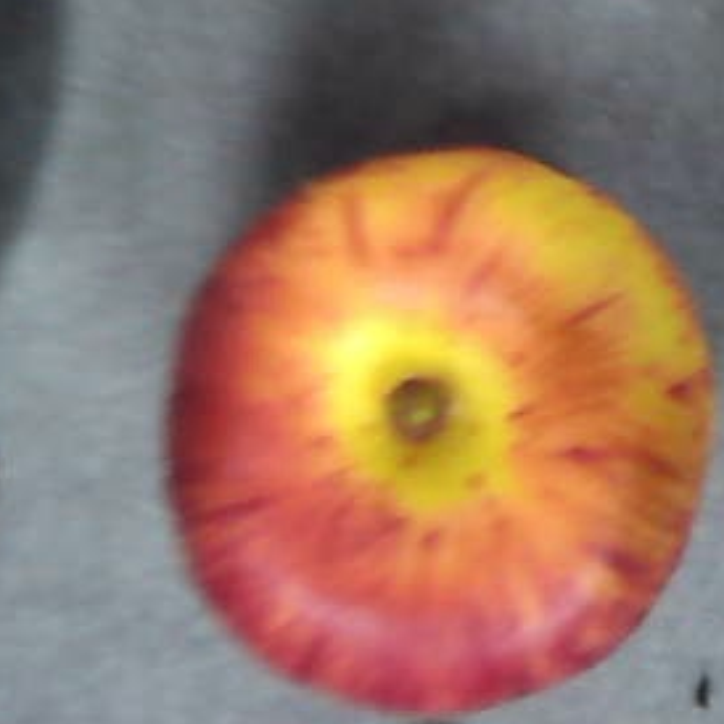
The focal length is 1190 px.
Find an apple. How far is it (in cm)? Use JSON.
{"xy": [439, 421], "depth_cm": 13.8}
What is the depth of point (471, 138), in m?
0.200
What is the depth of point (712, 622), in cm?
19.7
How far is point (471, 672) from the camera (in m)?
0.137
